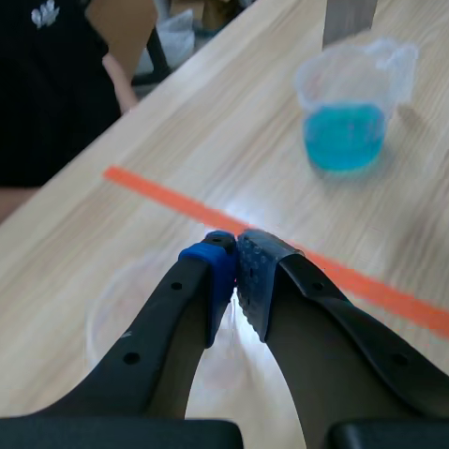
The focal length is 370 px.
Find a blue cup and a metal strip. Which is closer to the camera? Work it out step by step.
Blue cup: at (345, 127), depth ≈ 31.9 cm
Metal strip: at (347, 17), depth ≈ 26.6 cm
Compare the depths: 26.6 < 31.9
Answer: metal strip
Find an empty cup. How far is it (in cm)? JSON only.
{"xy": [114, 307], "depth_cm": 24.9}
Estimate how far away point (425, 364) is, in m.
0.066
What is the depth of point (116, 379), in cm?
6.3
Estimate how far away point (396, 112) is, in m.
0.404
